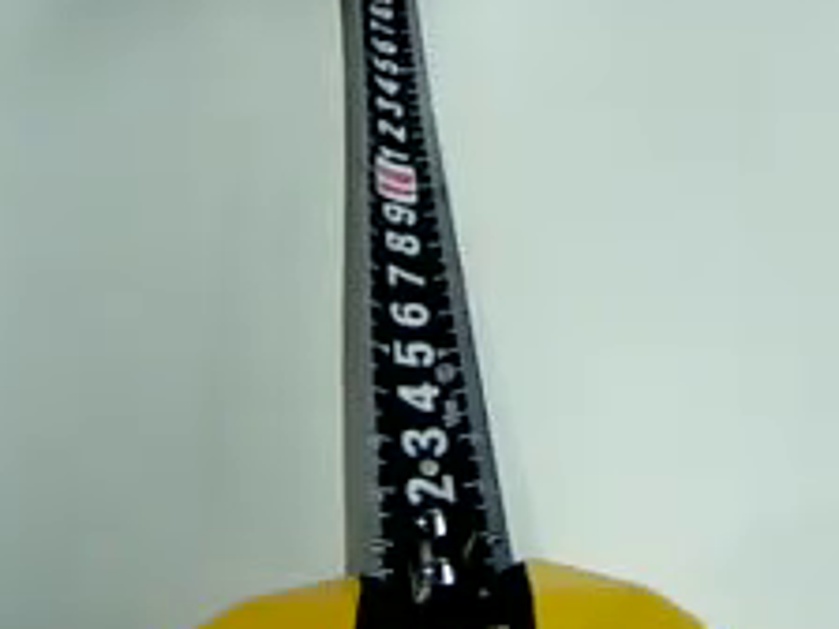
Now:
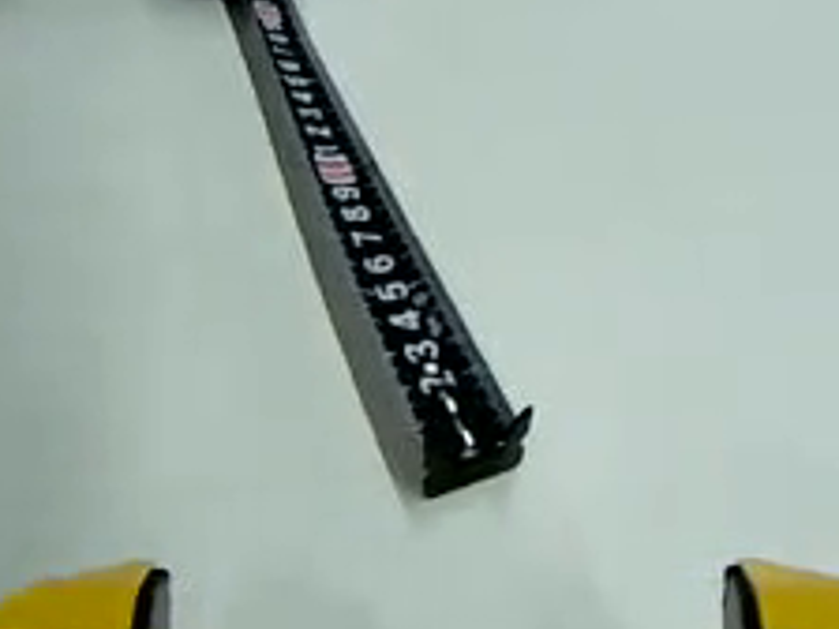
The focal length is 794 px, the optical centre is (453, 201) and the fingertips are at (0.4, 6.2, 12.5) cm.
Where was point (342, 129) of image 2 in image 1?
[419, 128]
